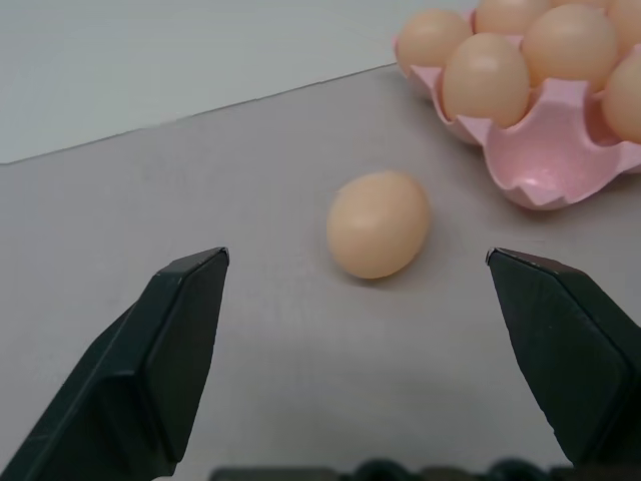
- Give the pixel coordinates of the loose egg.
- (380, 223)
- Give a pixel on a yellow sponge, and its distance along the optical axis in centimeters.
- I don't see a yellow sponge.
